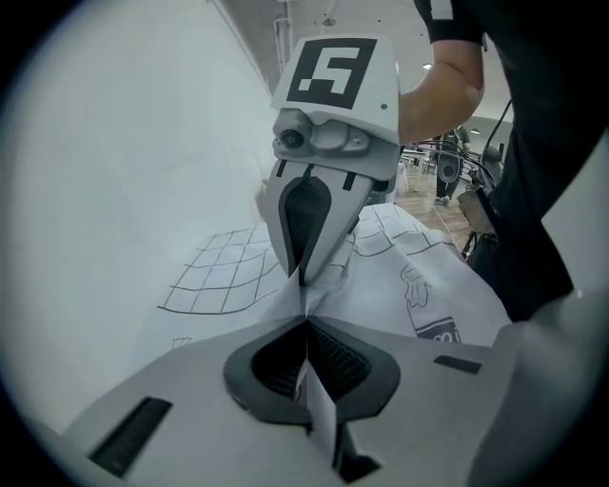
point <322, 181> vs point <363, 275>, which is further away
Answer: That's point <363, 275>.
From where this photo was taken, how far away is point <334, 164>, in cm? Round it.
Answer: The depth is 10 centimeters.
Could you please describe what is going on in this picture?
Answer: A fisheye view from a gripper shows white fabric with dark grid lines and a line drawing spread out ahead. A second grey and white gripper with a black and white marker on top faces the camera, close to the fabric. A person in dark clothing stands on the right, and part of a room is visible behind.
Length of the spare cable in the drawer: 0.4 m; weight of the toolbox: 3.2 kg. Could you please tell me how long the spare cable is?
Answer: 0.4 m
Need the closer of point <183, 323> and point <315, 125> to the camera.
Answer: That's point <315, 125>.
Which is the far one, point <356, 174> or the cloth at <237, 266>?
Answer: I think the cloth at <237, 266>.
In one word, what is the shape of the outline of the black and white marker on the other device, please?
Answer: Square
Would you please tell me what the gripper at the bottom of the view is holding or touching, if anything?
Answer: It is holding a bit of the white fabric between its jaws.
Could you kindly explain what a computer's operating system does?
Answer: It manages the computer's hardware and lets other programs run on it.
